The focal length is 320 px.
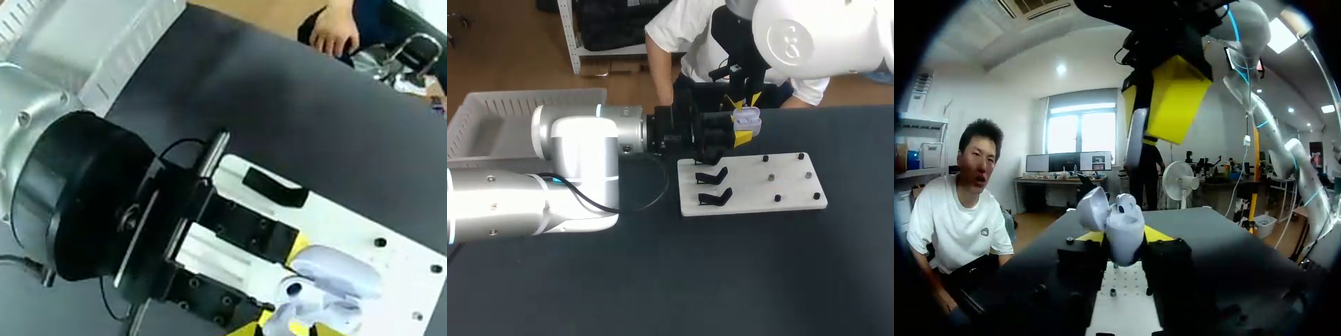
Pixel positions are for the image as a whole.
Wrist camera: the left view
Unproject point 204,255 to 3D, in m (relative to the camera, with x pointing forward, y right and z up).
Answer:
(0.335, -0.022, -0.092)

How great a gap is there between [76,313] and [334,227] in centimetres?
33.0

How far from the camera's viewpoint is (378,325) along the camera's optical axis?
28.8 cm

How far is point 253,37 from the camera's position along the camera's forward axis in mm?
423

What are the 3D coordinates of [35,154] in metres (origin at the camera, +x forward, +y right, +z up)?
(0.105, -0.071, 0.007)

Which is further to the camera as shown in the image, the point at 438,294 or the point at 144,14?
the point at 144,14

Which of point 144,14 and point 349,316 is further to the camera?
point 144,14

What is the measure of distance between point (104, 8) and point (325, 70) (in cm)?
38.2

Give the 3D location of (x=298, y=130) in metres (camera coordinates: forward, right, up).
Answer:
(0.372, 0.087, 0.045)

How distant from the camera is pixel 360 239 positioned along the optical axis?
0.320 m

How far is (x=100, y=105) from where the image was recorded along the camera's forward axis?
0.389m

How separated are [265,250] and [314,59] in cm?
32.0

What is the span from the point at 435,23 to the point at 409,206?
58.0 cm

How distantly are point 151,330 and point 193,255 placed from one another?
103mm

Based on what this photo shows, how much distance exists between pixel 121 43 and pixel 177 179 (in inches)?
10.29

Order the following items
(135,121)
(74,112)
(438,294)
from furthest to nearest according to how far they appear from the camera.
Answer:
(135,121), (438,294), (74,112)

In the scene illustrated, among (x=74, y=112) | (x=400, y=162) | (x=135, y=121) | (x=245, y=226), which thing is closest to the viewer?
(x=74, y=112)

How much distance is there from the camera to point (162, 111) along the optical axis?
0.400m

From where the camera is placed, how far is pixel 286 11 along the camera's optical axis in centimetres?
136.6

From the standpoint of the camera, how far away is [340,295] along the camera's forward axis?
0.141 metres

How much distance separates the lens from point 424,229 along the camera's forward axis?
12.55 inches

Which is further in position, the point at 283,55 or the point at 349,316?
the point at 283,55

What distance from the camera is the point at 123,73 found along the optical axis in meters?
0.399
